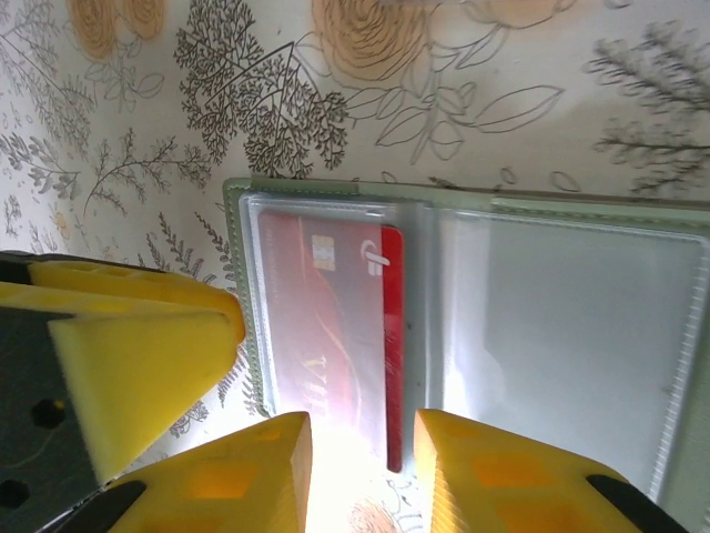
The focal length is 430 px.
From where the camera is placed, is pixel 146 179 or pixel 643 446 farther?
pixel 146 179

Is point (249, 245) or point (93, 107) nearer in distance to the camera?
point (249, 245)

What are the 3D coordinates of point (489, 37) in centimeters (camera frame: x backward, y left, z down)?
(-10.1, -3.1, -5.4)

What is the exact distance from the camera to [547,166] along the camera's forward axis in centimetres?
10.2

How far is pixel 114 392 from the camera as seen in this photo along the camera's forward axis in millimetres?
87

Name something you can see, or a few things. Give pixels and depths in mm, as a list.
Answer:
- red credit card (327,322): 143 mm

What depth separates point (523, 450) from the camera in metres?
0.07

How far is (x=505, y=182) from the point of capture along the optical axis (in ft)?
0.36

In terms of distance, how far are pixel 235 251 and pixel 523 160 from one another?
0.385ft

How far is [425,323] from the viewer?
126mm

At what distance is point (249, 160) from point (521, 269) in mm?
104

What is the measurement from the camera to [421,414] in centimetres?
8.7

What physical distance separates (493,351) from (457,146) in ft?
0.18

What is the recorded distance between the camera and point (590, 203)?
0.316 ft

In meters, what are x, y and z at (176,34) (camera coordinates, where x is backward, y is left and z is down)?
(-0.162, 0.068, -0.087)

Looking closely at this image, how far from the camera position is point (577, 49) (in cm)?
9.2

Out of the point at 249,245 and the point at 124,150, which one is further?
the point at 124,150

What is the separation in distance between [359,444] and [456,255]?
3.29 inches
